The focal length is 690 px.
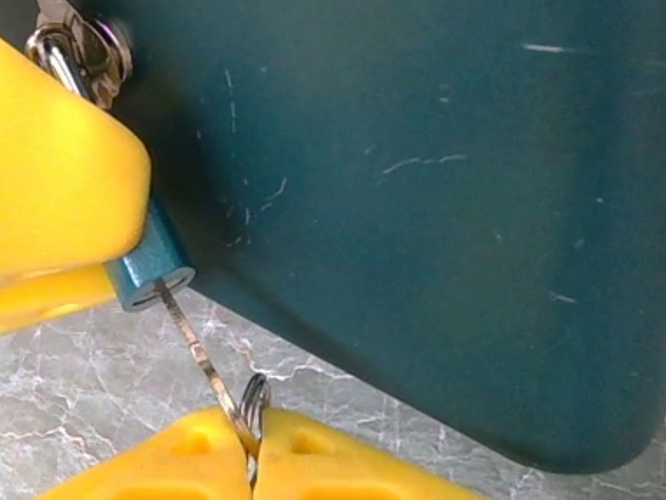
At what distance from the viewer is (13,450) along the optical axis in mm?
224

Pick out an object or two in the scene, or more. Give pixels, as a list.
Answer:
- key (203, 355)

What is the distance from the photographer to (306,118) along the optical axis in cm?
7.4

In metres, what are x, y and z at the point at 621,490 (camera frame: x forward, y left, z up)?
(0.153, -0.059, -0.049)

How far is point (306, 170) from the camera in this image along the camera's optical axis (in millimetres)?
79

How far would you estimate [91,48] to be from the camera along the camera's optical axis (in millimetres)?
89

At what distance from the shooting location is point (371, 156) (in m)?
0.071

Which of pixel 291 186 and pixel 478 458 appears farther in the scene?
pixel 478 458

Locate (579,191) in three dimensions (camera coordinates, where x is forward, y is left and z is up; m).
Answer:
(0.060, -0.021, 0.005)

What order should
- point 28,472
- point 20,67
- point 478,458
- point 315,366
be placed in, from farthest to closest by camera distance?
1. point 28,472
2. point 315,366
3. point 478,458
4. point 20,67

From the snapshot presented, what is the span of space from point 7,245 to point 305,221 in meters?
0.035

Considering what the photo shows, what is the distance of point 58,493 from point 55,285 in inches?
1.34

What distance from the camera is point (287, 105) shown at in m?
0.075

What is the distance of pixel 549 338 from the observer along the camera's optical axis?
7.1 centimetres

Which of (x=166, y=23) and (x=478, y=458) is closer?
(x=166, y=23)

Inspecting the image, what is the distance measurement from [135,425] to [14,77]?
6.17 inches

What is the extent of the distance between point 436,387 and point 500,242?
0.083ft

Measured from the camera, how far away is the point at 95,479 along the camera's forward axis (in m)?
0.073
